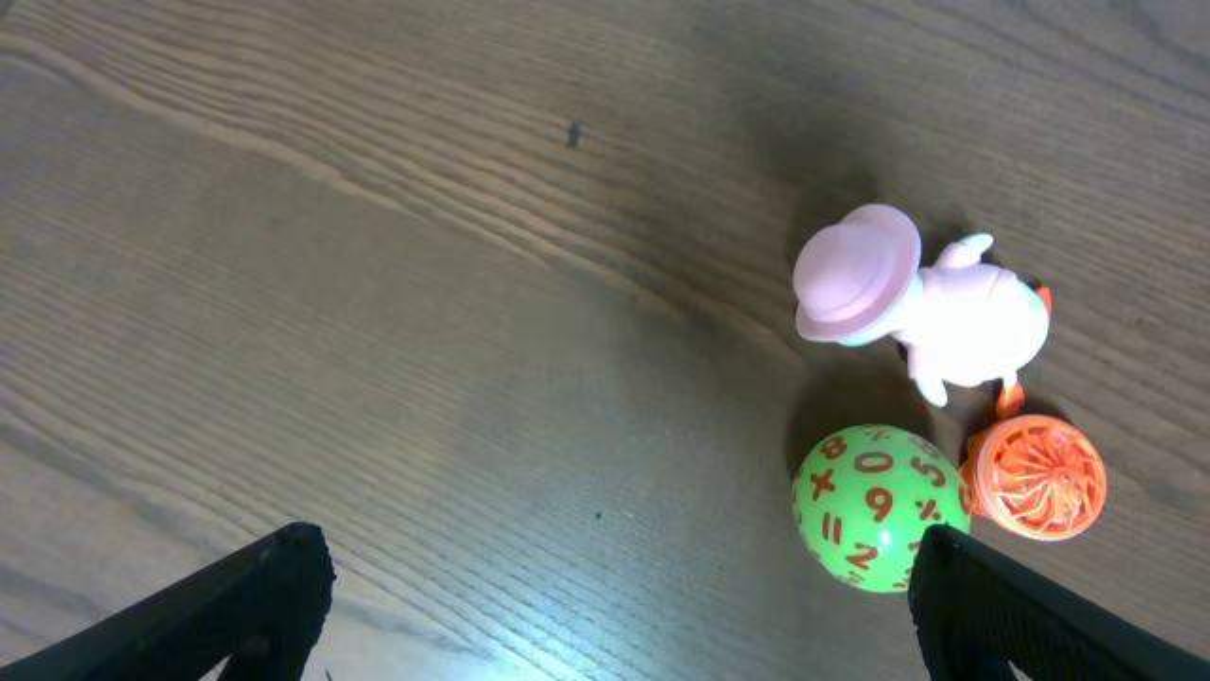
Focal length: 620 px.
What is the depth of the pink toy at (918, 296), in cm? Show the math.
True size ≈ 10.3 cm
Endpoints: (810, 242), (1033, 355)
Size in the image = √((1033 − 810)² + (355 − 242)²) = 250 px
Depth = focal length × true size / size in the image = 620 × 10.3 / 250 = 25.5 cm
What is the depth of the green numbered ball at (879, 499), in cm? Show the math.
True size ≈ 6.3 cm
Endpoints: (817, 558), (935, 447)
Size in the image = √((935 − 817)² + (558 − 447)²) = 162 px
Depth = focal length × true size / size in the image = 620 × 6.3 / 162 = 24.1 cm
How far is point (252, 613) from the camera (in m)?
0.08
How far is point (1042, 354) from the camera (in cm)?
29.1
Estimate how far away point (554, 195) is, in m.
0.32
